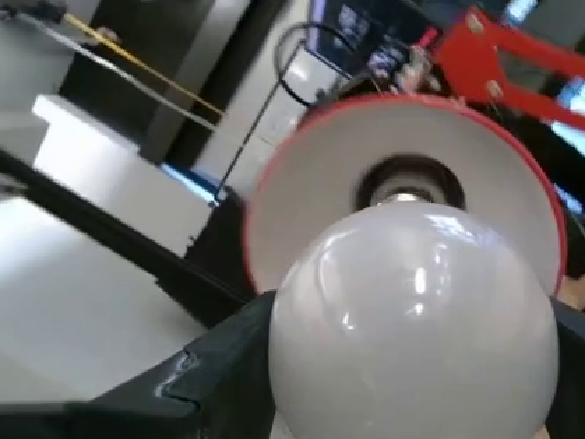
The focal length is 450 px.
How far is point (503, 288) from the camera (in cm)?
8.1
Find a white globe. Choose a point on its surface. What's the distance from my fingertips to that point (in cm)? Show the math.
Where the fingertips would meet: pixel (405, 310), depth ≈ 10.9 cm
White globe: pixel (413, 336), depth ≈ 7.6 cm
Ahead = object depth - fingertip depth = 7.6 - 10.9 = -3.3 cm
Right of the fingertips ≈ -0.2 cm
Down from the fingertips ≈ -0.1 cm
Distance = √(ahead² + right² + down²) = √((-3.3)² + (-0.2)² + (-0.1)²) = 3.3 cm
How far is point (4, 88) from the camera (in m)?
2.881
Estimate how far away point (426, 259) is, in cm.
8.1
